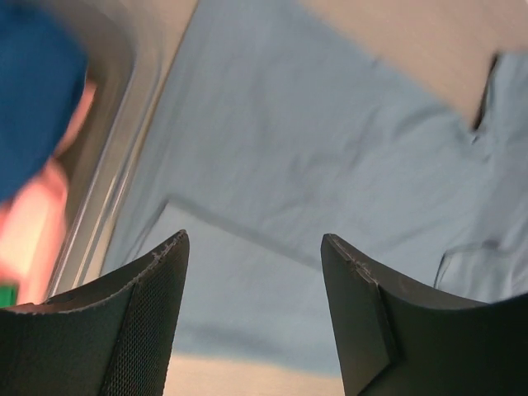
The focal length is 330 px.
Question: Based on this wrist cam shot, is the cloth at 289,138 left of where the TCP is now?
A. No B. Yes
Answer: A

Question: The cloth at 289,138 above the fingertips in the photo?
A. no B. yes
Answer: B

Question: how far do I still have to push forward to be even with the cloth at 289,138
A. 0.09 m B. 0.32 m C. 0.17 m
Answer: C

